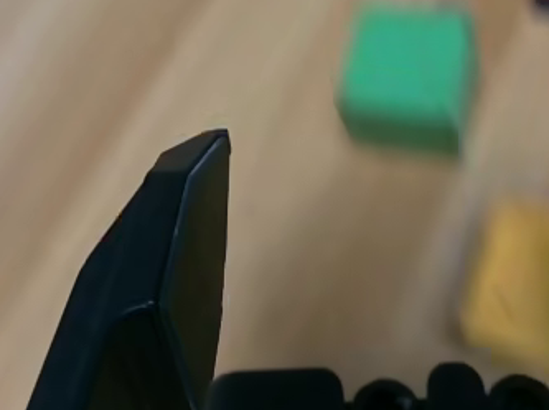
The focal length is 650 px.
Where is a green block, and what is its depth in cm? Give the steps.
Location: (408, 86)
Endpoints: (399, 147), (418, 7)
Size in pixels = sqrt((418 - 399)^2 + (147 - 7)^2) = 141 px
Actual size ≈ 4.9 cm
Distance from the camera = focal length * actual size / size in pixels = 650 * 4.9 / 141 = 22.6 cm
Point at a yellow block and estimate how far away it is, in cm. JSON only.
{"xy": [548, 292], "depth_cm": 17.4}
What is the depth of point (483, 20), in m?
0.256
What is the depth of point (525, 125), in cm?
23.3
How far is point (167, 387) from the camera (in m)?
0.081
